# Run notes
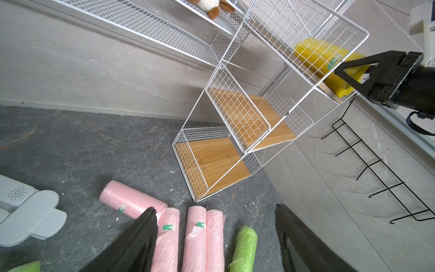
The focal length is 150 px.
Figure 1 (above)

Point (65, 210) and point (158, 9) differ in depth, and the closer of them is point (65, 210).
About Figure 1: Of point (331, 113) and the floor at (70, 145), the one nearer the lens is the floor at (70, 145).
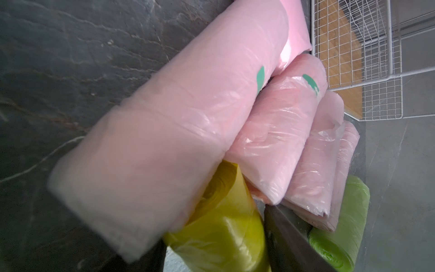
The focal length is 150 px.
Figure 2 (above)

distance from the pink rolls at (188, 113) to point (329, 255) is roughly 25.8 cm
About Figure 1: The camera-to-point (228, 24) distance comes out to 34.7 cm.
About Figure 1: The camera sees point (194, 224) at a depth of 36.5 cm.
